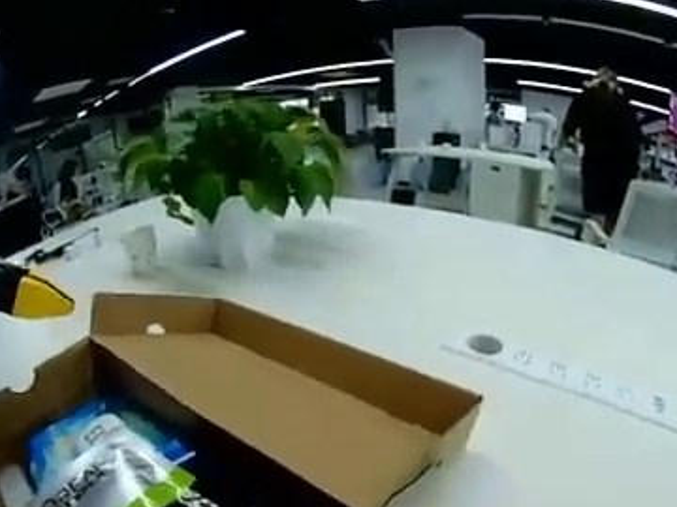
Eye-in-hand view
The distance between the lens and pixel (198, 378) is 263 millimeters.
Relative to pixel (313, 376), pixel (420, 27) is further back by 4707 millimeters.
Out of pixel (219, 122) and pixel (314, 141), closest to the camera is pixel (219, 122).
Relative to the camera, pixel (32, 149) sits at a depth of 4723 millimeters.
